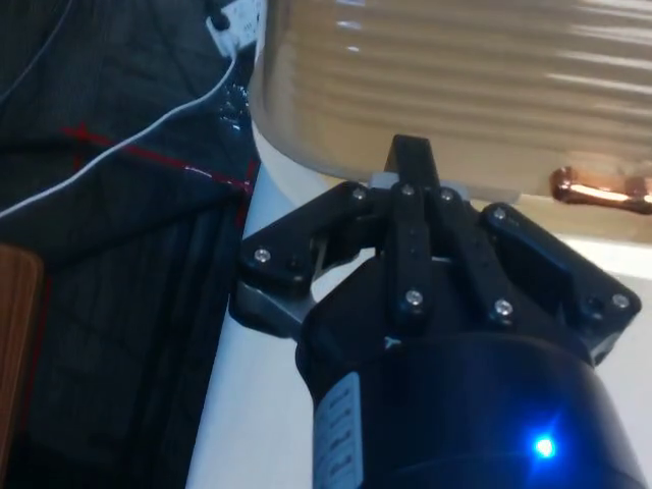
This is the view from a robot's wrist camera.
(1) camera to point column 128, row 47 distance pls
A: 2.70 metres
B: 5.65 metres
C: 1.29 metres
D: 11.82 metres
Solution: C
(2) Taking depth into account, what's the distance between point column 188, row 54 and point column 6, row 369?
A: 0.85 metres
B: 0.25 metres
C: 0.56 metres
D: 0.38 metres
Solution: A
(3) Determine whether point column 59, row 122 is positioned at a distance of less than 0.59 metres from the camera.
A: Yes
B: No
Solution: B
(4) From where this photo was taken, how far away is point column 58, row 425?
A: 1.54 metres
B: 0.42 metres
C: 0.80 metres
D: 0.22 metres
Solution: A
